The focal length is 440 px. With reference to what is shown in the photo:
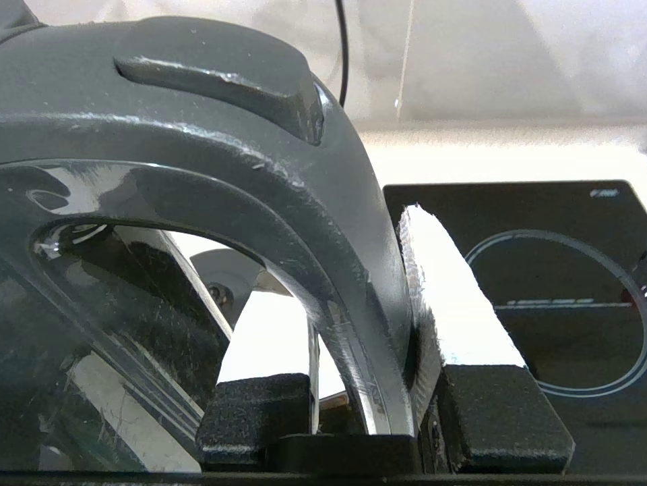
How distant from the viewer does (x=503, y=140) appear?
57.4cm

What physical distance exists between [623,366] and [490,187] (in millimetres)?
243

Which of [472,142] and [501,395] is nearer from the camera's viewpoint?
[501,395]

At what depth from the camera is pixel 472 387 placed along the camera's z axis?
7.1 centimetres

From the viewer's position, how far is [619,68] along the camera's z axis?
511 mm

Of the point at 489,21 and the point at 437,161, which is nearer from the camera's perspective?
the point at 489,21

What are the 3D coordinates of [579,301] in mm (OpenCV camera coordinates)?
(258, 59, 443)

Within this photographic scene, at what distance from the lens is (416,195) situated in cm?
54.0

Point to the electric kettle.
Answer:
[263,182]

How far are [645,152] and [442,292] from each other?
2.077 ft

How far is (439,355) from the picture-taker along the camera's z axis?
77 mm

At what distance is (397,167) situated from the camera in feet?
1.881

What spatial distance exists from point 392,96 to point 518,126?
174 mm

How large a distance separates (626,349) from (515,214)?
0.592 ft

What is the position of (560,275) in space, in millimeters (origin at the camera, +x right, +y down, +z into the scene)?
(249, 34, 463)

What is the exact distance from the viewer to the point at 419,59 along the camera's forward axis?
0.495m

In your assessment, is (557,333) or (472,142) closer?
(557,333)

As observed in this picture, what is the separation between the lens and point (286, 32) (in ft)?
1.539
